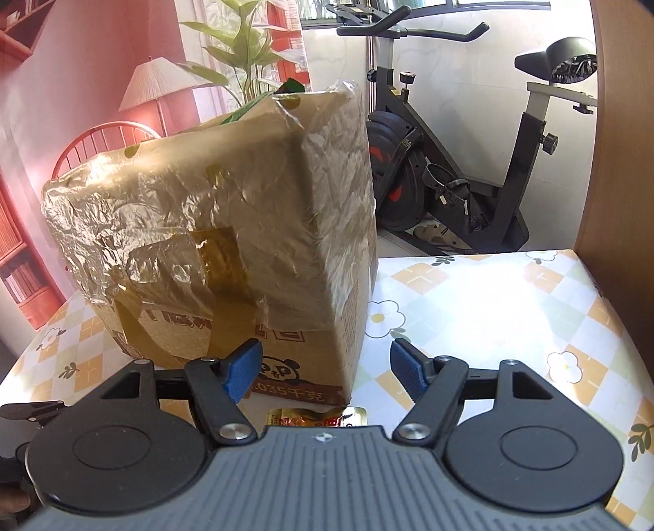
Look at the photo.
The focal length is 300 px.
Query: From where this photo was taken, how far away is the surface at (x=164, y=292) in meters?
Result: 0.185 m
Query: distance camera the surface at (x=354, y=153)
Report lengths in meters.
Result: 0.197 m
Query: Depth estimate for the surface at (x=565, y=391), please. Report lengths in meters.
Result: 0.179 m
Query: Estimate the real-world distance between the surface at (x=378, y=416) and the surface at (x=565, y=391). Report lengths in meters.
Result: 0.162 m
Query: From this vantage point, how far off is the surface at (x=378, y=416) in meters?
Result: 0.212 m
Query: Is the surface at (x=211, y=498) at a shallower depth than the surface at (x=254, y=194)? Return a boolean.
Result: true
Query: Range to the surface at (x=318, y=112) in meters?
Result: 0.120 m
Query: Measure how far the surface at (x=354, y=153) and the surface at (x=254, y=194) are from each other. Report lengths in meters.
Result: 0.098 m
